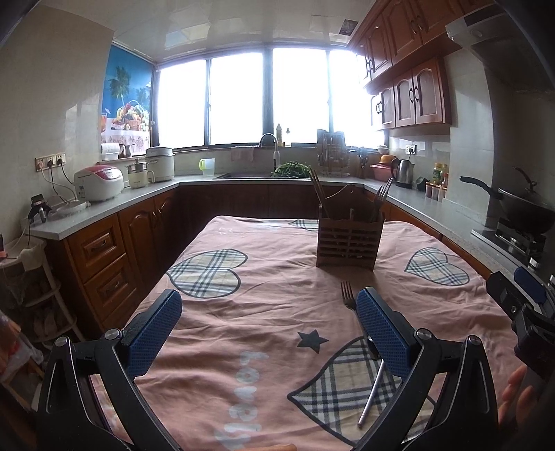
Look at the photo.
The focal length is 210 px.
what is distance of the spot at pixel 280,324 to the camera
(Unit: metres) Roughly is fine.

0.3 meters or so.

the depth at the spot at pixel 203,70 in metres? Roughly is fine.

Maybe 1.9 meters.

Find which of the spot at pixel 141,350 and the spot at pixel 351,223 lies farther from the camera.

The spot at pixel 351,223 is further.

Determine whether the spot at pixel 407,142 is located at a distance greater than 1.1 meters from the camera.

yes

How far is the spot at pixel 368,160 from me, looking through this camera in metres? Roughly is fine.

About 1.8 meters.

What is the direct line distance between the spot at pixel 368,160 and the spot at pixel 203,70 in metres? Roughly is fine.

approx 2.0 meters

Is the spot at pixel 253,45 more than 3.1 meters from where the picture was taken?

no

